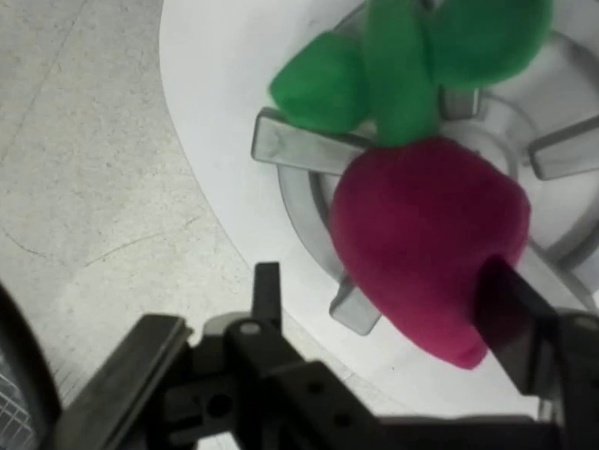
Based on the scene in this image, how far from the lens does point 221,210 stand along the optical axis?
0.238m

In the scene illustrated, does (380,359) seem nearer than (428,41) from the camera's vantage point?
No

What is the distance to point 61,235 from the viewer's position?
841 mm

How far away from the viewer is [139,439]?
0.092m

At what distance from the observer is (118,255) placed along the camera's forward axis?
82.9cm

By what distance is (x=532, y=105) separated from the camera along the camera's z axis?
0.624 ft

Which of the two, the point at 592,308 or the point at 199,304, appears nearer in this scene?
the point at 592,308

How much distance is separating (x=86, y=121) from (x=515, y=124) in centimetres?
66.3

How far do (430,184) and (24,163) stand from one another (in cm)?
78.2

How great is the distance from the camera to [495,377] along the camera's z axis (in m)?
0.248

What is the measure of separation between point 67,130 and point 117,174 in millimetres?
88

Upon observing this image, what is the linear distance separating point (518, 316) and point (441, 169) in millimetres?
43

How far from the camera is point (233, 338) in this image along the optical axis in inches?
4.75

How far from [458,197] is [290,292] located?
11.3 cm

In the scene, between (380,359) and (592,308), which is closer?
(592,308)

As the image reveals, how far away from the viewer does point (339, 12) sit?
0.633 ft

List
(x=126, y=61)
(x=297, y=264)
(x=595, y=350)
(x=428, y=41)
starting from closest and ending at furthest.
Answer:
(x=595, y=350)
(x=428, y=41)
(x=297, y=264)
(x=126, y=61)

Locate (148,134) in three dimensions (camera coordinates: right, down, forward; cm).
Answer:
(-19.6, -11.8, 72.8)

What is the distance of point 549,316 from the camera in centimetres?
13.3

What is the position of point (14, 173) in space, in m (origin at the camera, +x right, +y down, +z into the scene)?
(-0.416, -0.075, 0.813)

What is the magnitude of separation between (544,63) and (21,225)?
84.0 centimetres

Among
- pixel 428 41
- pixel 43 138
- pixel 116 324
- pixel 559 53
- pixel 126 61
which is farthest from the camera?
pixel 116 324

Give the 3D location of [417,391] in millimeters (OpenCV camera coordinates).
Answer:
(54, 76, 259)
